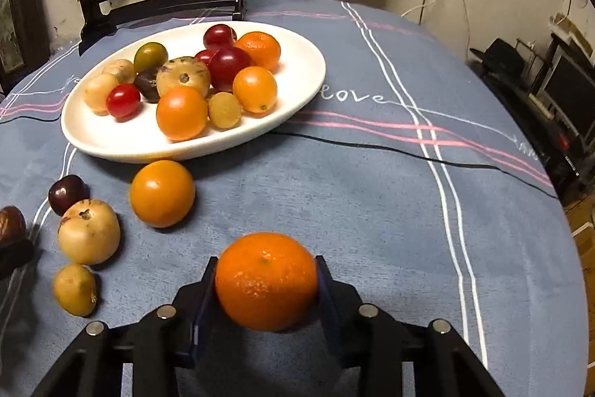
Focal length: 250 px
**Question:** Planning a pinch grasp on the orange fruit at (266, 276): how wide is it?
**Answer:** 0.042 meters.

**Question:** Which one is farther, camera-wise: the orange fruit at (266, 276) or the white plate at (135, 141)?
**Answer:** The white plate.

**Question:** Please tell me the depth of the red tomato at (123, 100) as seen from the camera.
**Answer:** 0.179 meters.

